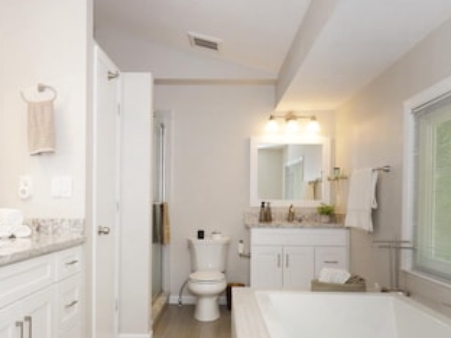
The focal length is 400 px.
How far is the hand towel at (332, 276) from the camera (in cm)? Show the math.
Endpoints: (318, 274), (351, 276)
Physical size ≈ 21.9 cm
Size in pixels = sqrt((351 - 318)^2 + (276 - 274)^2) = 33 px
Depth = focal length * physical size / size in pixels = 400 * 21.9 / 33 = 265.5 cm
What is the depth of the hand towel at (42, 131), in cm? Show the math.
Endpoints: (39, 100), (41, 154)
Physical size ≈ 29.8 cm
Size in pixels = sqrt((41 - 39)^2 + (154 - 100)^2) = 54 px
Depth = focal length * physical size / size in pixels = 400 * 29.8 / 54 = 220.7 cm
